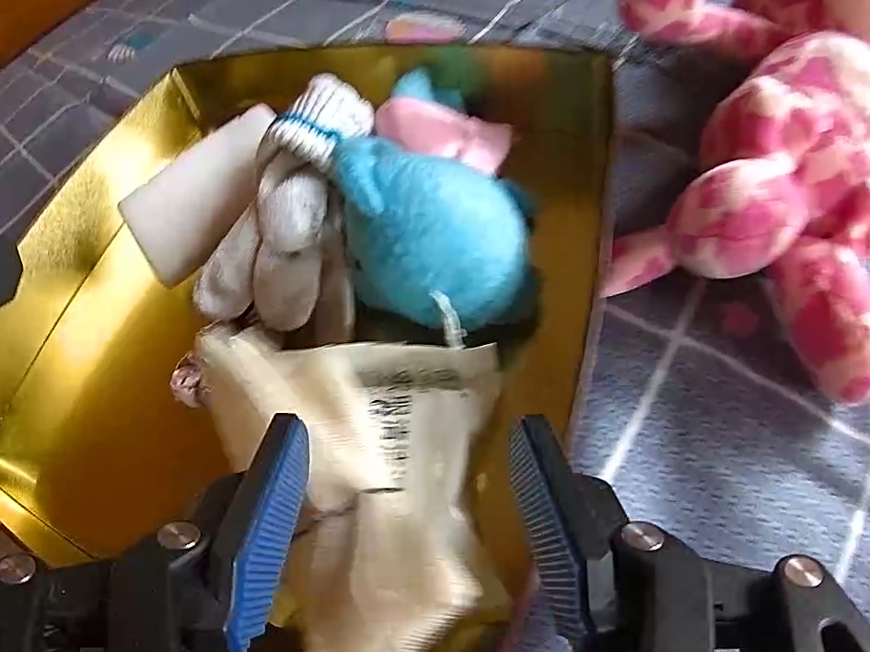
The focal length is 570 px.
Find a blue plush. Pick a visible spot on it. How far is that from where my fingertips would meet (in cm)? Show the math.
Where the fingertips would meet: at (413, 432), depth ≈ 12.9 cm
Blue plush: at (428, 225), depth ≈ 17.8 cm
Ahead = object depth - fingertip depth = 17.8 - 12.9 = 4.9 cm
Right of the fingertips ≈ 0.5 cm
Down from the fingertips ≈ -5.3 cm
Distance = √(ahead² + right² + down²) = √(4.9² + 0.5² + (-5.3)²) = 7.2 cm
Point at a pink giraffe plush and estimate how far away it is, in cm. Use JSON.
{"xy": [812, 184], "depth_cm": 16.9}
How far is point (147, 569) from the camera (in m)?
0.067
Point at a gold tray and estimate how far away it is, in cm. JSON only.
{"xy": [50, 407], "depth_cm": 24.3}
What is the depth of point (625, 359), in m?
0.208
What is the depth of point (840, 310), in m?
0.155
